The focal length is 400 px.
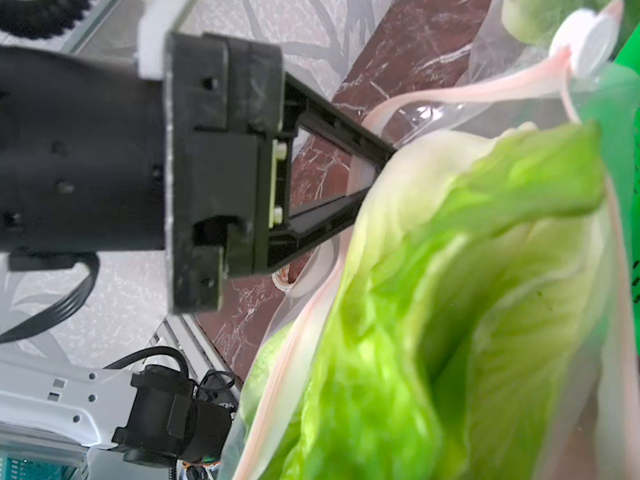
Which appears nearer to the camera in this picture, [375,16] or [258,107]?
[258,107]

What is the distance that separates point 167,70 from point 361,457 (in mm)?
84

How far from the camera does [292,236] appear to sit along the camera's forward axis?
145 mm

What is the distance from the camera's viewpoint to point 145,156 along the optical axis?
114 millimetres

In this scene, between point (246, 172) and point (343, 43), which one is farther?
point (343, 43)

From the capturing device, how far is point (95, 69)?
0.117 metres

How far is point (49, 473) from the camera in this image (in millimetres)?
704

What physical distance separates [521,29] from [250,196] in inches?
17.60

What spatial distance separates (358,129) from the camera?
152 mm

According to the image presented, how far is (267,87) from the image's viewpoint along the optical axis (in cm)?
10.1

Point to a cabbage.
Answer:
(432, 320)

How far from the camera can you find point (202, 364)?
607mm

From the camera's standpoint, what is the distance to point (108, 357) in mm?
722

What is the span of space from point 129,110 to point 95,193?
0.023 metres

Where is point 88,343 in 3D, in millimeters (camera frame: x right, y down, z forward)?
(-394, 166, 698)

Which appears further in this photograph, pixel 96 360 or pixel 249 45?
pixel 96 360

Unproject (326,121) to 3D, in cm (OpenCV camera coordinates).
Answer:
(0.2, -4.0, 14.5)

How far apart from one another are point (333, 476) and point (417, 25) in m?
0.716
